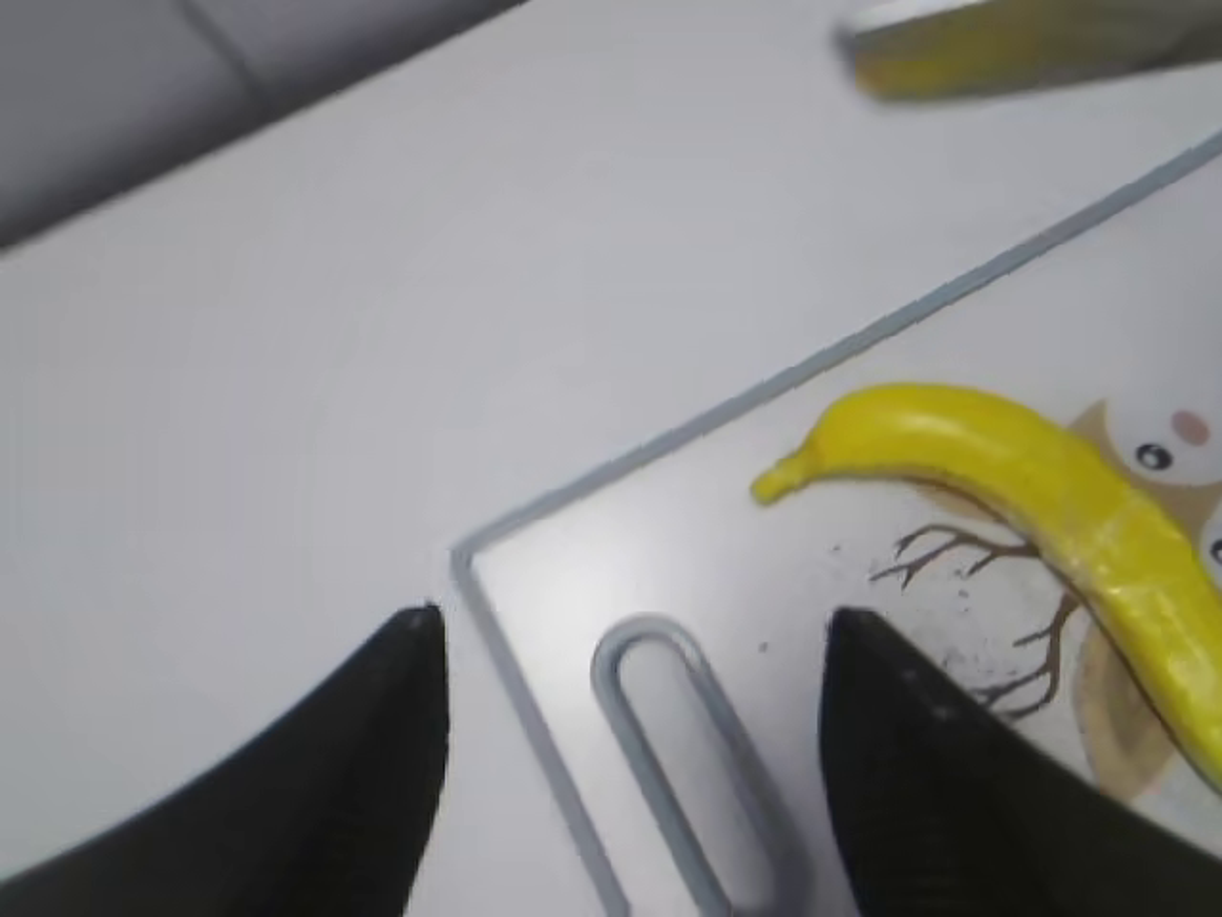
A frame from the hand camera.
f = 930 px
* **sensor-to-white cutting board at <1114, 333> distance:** 34.1 centimetres.
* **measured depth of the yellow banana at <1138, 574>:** 29.0 centimetres.
